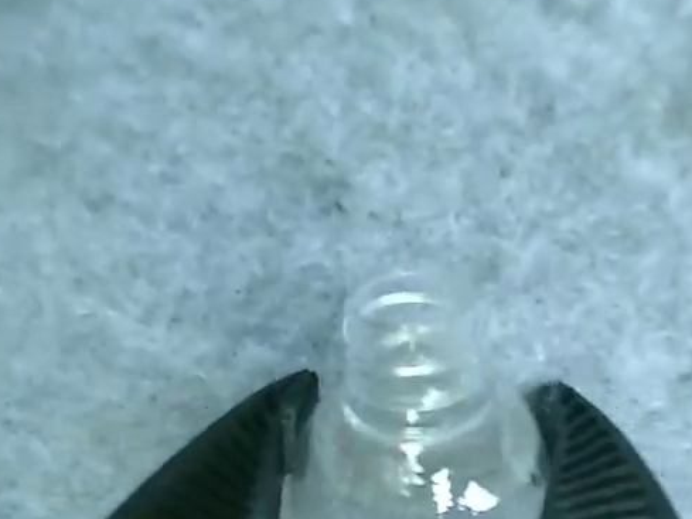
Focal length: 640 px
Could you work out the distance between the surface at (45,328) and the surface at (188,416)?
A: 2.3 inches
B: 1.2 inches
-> B
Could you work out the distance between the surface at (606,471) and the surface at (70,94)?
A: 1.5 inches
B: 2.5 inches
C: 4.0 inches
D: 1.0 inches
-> C
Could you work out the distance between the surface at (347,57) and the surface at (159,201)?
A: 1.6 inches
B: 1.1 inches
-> A
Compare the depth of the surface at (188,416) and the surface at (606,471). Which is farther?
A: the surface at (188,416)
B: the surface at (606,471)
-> A
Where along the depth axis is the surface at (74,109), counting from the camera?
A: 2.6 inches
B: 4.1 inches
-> B
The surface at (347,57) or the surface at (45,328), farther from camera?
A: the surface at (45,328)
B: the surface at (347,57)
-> A
